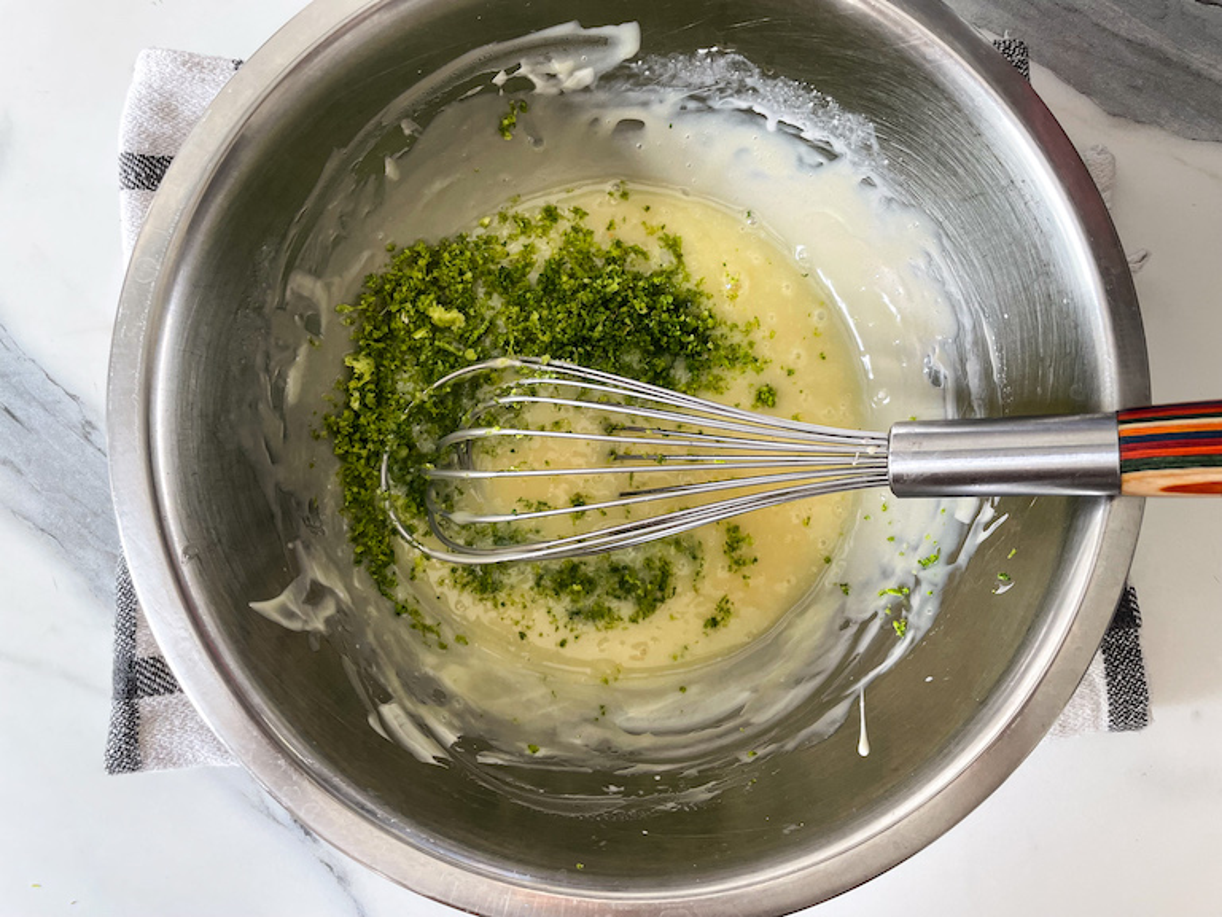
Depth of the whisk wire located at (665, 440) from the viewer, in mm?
378 millimetres
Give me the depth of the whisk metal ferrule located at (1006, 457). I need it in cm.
32.9 centimetres
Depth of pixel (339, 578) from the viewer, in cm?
41.1 centimetres
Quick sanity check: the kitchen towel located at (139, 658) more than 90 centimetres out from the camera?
No
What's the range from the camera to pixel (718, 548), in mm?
439 millimetres
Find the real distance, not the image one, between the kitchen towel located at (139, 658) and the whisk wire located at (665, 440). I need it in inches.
6.8 inches
